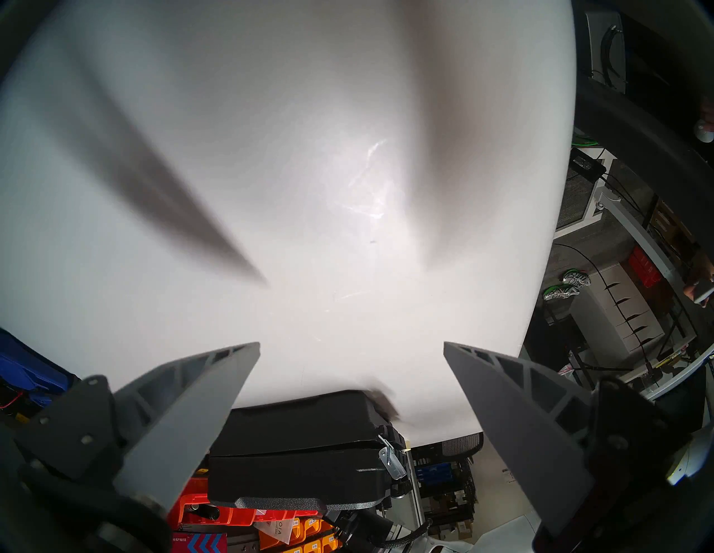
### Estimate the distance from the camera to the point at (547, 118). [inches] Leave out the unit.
3.5

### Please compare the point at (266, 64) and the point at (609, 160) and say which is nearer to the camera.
point at (266, 64)

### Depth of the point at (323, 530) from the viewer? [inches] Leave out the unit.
27.2

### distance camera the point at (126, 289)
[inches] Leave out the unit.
5.2

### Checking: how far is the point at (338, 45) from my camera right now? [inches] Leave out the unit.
2.7

